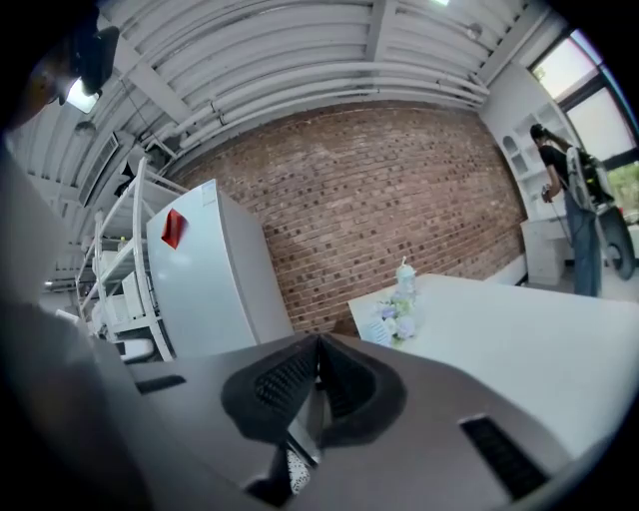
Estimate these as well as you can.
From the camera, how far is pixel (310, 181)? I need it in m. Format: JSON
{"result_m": 1.142}
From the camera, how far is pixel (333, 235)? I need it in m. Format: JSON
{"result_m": 1.130}
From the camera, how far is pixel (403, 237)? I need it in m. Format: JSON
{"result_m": 1.111}
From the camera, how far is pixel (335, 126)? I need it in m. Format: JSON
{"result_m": 1.146}
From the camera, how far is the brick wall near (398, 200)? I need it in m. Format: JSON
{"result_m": 1.116}
